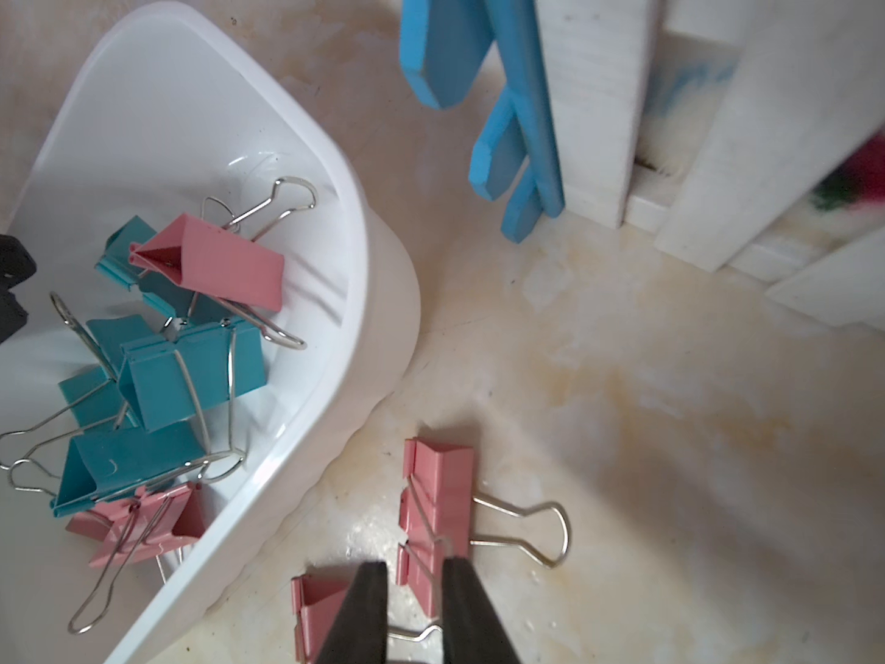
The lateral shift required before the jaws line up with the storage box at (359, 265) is 0.013 m left.
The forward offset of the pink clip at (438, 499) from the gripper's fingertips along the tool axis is 0.040 m.
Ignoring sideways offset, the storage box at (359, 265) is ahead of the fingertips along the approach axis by 0.038 m.
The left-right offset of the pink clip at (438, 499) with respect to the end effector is 0.009 m right.
